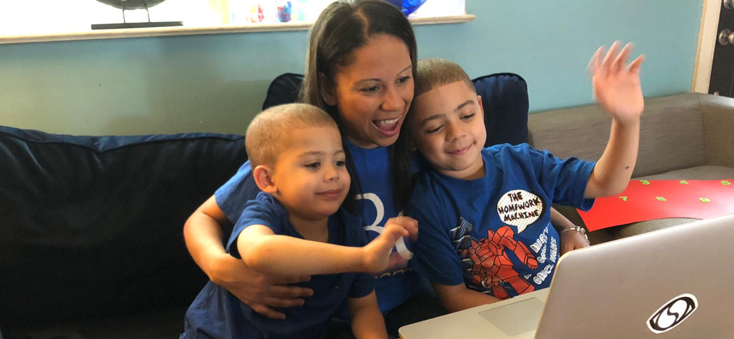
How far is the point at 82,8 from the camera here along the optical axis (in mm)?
1676

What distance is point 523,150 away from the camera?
129 cm

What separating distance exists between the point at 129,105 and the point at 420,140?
0.90 metres

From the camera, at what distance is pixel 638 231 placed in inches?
72.9

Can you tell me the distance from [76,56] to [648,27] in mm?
2284

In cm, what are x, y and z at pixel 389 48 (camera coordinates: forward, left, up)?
(113, -5, 25)

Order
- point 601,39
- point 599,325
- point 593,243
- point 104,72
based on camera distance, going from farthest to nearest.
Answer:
point 601,39 → point 593,243 → point 104,72 → point 599,325

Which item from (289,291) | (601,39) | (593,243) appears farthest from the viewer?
(601,39)

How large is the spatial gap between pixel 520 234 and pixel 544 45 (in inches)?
50.9

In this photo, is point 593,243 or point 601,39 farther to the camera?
point 601,39

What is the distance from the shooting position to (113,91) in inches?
61.7

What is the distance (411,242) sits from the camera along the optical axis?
123 cm

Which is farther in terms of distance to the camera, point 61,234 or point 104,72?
point 104,72

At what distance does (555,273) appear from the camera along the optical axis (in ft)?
2.13

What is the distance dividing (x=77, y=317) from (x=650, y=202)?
183cm

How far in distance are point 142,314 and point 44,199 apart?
37 cm

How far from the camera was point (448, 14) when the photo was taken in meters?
1.99

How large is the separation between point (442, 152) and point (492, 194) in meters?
0.15

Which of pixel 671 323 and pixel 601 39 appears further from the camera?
pixel 601 39

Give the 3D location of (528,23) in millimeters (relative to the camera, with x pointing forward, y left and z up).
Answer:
(2186, -636, 576)

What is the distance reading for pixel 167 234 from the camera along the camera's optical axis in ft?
4.37

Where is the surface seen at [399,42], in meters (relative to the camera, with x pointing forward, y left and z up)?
(1.15, -0.07, 0.26)

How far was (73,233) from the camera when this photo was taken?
126 cm
